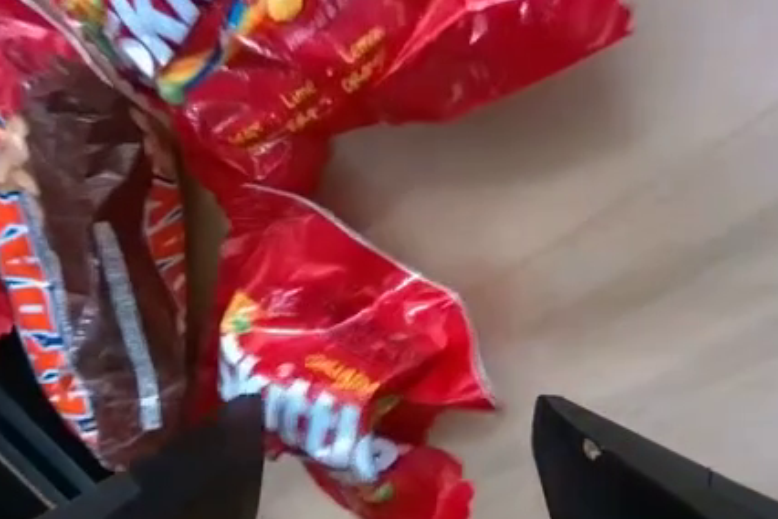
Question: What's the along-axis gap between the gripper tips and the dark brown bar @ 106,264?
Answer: 1.0 cm

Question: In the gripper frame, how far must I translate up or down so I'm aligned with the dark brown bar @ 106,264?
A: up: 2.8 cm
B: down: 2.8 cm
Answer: A

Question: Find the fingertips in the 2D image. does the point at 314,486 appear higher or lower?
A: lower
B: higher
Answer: A

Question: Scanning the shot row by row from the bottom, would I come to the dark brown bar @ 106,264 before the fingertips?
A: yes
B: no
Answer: B

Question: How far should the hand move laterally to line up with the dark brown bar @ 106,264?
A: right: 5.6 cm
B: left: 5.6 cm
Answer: B

